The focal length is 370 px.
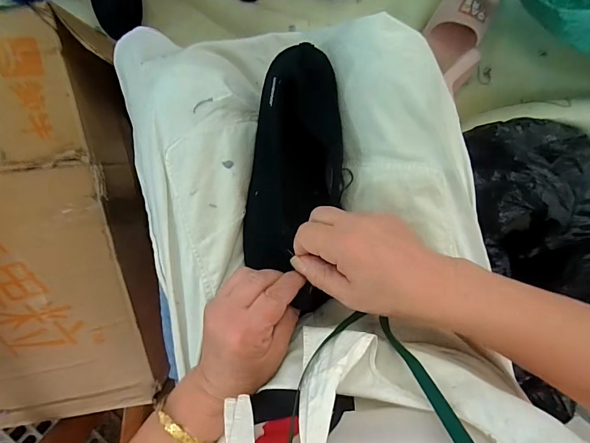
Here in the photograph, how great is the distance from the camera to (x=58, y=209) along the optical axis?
0.493m

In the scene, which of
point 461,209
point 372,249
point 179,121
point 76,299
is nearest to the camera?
point 372,249

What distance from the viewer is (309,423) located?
199 millimetres

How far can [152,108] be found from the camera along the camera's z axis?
33.3 cm

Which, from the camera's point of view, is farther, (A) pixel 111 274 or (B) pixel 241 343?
(A) pixel 111 274

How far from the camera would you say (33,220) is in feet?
1.590

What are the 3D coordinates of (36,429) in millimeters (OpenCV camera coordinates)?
(-472, 380, 670)

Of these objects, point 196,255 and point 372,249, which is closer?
point 372,249

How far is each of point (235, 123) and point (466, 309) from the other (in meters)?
0.250

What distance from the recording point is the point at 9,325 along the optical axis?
0.502m

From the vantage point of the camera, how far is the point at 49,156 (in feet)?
1.579

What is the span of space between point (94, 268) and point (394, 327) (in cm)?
41.0

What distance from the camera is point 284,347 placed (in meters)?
0.315

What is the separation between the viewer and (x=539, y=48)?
2.526 ft

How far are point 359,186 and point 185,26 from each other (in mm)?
583

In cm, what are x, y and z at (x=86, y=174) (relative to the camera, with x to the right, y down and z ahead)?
(-28.3, -6.3, 49.9)

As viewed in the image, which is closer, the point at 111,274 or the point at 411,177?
the point at 411,177

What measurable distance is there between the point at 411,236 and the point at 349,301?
71 millimetres

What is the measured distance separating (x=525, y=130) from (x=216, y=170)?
59.3 centimetres

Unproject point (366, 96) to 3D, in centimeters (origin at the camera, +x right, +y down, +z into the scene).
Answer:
(6.8, -11.9, 34.8)

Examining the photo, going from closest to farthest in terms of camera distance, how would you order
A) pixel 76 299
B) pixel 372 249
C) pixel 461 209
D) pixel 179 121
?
pixel 372 249
pixel 179 121
pixel 461 209
pixel 76 299

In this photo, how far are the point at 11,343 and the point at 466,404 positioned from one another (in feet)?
1.887

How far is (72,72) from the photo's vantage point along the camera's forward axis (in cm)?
49.3
